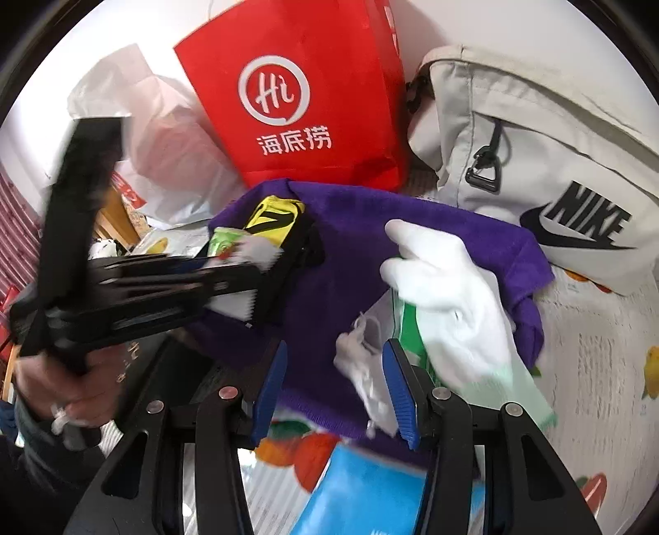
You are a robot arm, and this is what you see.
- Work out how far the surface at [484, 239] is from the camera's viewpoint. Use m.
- The camera is 0.201 metres from the surface at [484, 239].
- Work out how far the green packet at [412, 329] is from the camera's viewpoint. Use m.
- The camera is 0.159 metres from the green packet at [412, 329].
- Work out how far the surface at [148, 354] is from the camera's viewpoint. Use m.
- The camera is 0.165 metres from the surface at [148, 354].
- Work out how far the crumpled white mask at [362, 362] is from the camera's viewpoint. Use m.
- The camera is 0.164 metres from the crumpled white mask at [362, 362].
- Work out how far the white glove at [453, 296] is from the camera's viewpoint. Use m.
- The camera is 0.124 metres from the white glove at [453, 296].
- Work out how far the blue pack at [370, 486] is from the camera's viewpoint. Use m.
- The camera is 0.093 metres from the blue pack at [370, 486].
